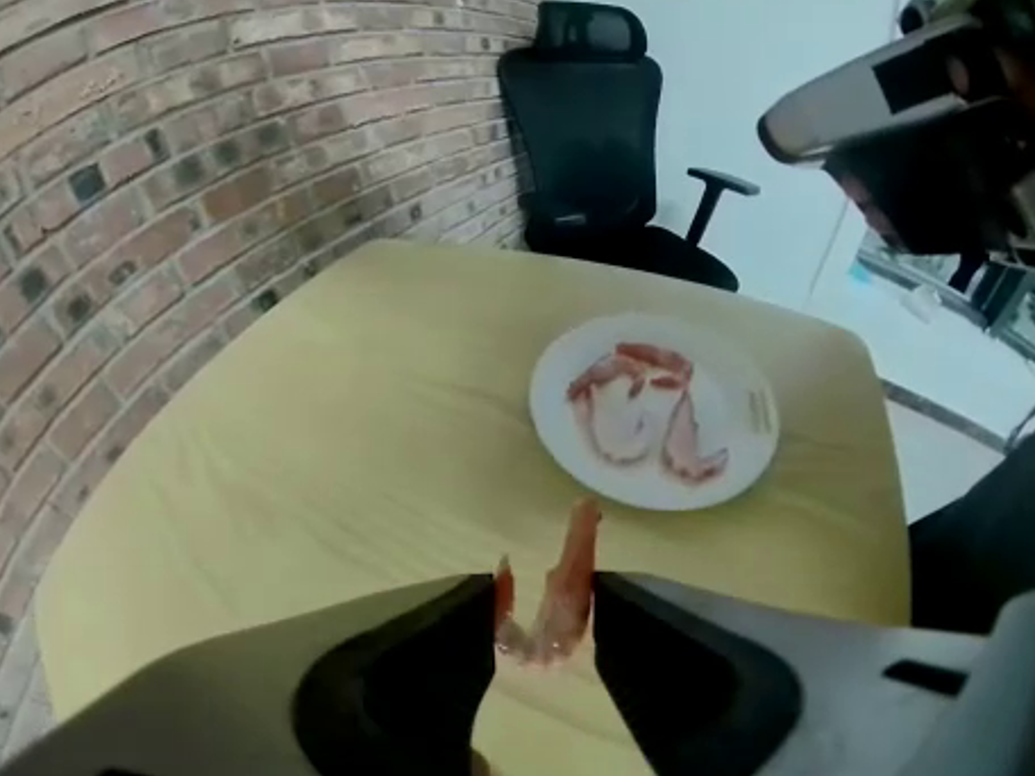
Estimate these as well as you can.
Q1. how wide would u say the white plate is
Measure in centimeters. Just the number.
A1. 15

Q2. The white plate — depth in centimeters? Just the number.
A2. 21

